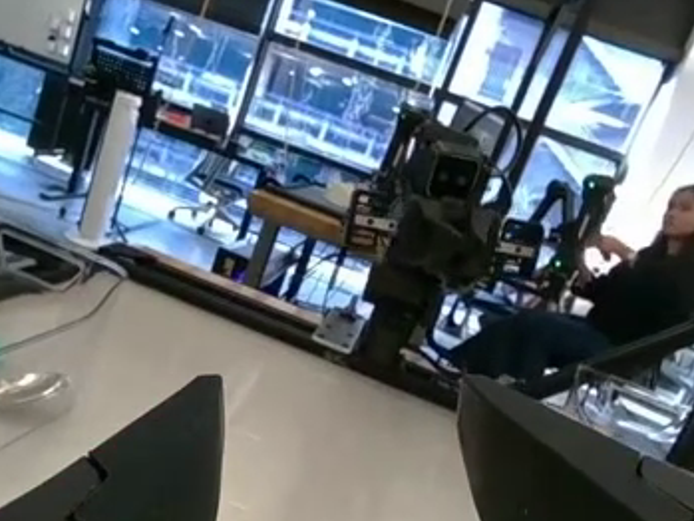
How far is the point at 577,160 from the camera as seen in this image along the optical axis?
4.635m

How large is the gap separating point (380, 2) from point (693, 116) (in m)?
2.194

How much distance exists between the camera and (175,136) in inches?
171.54

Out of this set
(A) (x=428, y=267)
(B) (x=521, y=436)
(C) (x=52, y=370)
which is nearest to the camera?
(B) (x=521, y=436)

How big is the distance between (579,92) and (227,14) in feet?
8.168

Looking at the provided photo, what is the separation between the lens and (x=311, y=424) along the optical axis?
0.587m

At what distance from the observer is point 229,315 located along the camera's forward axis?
2.589 feet

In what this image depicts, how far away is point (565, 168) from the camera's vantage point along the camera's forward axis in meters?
4.653

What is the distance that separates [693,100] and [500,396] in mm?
5027

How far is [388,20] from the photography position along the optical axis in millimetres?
4569

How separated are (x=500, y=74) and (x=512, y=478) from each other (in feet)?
15.745

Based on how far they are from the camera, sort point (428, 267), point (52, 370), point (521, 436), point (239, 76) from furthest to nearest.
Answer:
1. point (239, 76)
2. point (428, 267)
3. point (52, 370)
4. point (521, 436)

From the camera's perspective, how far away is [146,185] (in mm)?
4344

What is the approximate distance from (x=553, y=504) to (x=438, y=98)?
4.699m

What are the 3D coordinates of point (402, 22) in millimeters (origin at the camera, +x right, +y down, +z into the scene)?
(366, -1629, 4563)

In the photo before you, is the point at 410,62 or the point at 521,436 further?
the point at 410,62

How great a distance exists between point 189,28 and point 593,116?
2.848 meters

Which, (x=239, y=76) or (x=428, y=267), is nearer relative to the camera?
(x=428, y=267)

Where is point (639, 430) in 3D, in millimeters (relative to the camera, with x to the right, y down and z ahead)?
(343, 202, 785)

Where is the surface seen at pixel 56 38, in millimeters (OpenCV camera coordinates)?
(-2104, -1605, 4531)

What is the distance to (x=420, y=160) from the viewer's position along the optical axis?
0.620m

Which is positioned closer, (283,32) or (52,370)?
(52,370)

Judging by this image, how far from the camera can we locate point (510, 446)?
87 millimetres
